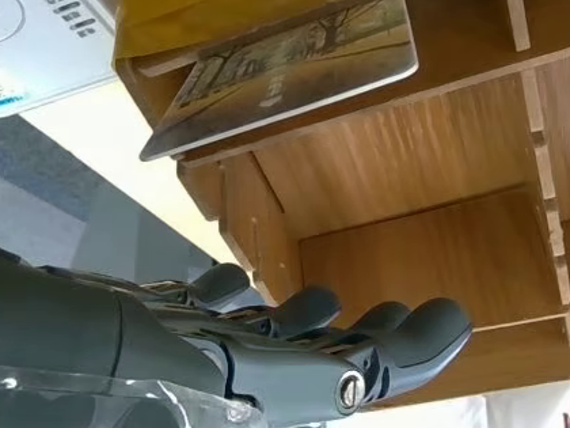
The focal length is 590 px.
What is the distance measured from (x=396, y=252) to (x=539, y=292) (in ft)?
0.193

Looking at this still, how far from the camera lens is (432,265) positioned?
24.5 centimetres

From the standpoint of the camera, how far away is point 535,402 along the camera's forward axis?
30.10 inches

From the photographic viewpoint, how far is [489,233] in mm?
242

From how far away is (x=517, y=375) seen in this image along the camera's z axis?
239 millimetres

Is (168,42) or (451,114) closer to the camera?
(168,42)

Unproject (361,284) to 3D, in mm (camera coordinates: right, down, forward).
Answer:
(33, 30, 253)

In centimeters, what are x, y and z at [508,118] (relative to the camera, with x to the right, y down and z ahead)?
(8.7, -3.7, 22.3)

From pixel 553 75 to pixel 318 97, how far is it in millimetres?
141

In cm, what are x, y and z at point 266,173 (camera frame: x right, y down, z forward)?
(-0.8, -1.8, 24.8)

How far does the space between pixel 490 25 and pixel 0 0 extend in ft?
0.504

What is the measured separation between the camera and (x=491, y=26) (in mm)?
158

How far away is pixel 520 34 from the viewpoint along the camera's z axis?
0.148 metres

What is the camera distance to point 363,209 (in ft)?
0.850

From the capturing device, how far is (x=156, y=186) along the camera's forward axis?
1.220ft

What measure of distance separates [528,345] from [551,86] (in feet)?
0.343

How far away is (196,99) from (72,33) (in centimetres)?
9.6

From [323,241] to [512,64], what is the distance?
0.135 metres

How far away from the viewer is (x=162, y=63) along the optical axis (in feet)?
0.525
